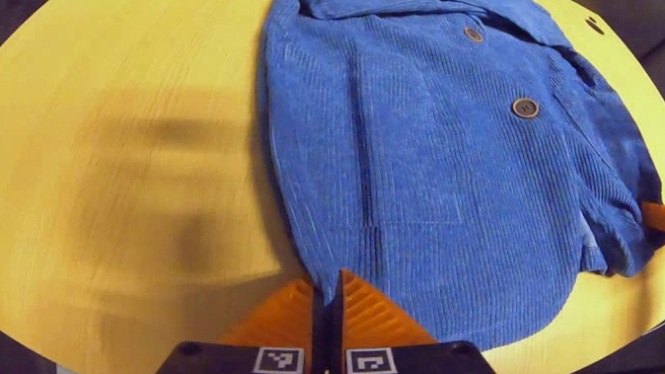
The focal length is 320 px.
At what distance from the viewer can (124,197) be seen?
16.0 cm

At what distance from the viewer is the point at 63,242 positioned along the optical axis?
142mm

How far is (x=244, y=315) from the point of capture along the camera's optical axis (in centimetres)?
14.7

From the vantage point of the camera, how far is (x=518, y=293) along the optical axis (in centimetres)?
15.8

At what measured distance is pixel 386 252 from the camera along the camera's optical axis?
16.0cm

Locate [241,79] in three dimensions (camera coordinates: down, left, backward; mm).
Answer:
(-85, 64, -203)

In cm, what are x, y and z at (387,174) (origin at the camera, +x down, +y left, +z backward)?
(-0.8, -3.1, -17.7)

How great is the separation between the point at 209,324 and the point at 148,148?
12.6cm

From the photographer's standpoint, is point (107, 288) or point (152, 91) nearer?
point (107, 288)

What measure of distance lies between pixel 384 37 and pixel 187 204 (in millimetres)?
206

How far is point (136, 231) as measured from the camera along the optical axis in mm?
154

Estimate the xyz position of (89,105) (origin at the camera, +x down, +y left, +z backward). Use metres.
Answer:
(-0.068, 0.187, -0.181)

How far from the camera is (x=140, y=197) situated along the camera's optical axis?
16.2 cm

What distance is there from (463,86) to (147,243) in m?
0.25

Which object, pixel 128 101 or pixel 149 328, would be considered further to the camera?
pixel 128 101

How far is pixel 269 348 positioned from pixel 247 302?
7.6 cm

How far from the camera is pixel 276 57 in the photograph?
20.0cm

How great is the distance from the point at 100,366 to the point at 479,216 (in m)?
0.26

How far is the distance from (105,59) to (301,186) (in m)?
0.22

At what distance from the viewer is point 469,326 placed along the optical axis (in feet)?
0.49
